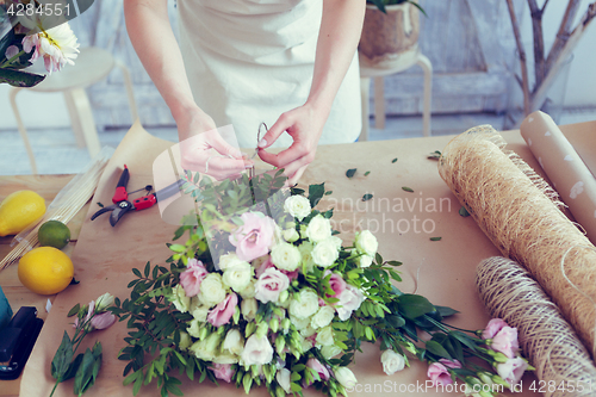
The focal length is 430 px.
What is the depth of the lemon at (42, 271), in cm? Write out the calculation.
Endpoints: (17, 271), (74, 271)
Real span ≈ 9.4 cm
Apparent span = 74 - 17 = 57 px
Depth = focal length × real span / apparent span = 430 × 9.4 / 57 = 70.9 cm
